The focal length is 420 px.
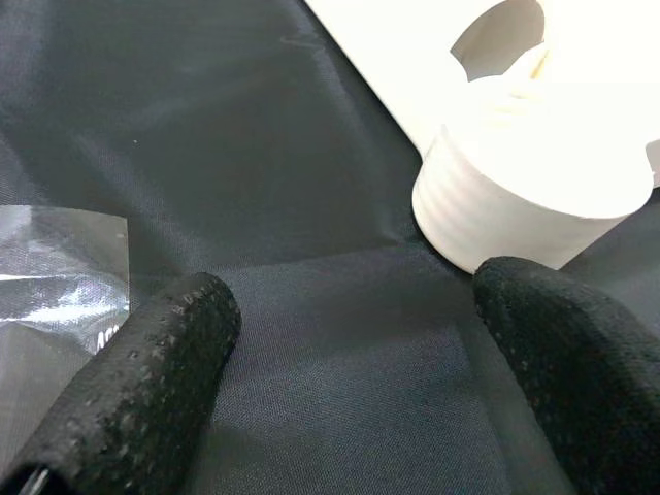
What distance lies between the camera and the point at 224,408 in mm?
90

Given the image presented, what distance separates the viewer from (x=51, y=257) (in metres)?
0.10

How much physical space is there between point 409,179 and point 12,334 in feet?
0.39

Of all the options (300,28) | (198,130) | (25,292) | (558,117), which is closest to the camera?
(25,292)

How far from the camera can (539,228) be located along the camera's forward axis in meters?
0.10

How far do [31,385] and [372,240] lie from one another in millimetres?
89

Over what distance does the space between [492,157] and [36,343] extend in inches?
4.33

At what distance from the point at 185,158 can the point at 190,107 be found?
26mm

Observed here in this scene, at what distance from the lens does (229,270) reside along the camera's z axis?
114mm

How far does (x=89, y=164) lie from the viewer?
0.415 feet

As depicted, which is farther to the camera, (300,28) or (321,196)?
(300,28)

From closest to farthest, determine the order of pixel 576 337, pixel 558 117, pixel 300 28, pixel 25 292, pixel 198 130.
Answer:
pixel 576 337
pixel 25 292
pixel 558 117
pixel 198 130
pixel 300 28

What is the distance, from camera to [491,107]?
0.11 meters

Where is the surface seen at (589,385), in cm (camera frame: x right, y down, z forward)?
(3.9, 2.1, 6.4)

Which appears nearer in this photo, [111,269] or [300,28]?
[111,269]

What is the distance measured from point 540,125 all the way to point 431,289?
54mm

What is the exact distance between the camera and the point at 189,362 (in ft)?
0.23

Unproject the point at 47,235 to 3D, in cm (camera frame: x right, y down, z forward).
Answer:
(-6.8, -0.3, 9.8)

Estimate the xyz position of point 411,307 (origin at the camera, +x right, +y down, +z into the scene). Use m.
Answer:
(0.021, 0.017, 0.114)

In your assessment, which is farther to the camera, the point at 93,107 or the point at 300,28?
the point at 300,28

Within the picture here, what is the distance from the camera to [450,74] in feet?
0.43

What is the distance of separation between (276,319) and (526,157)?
76mm

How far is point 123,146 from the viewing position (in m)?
0.13
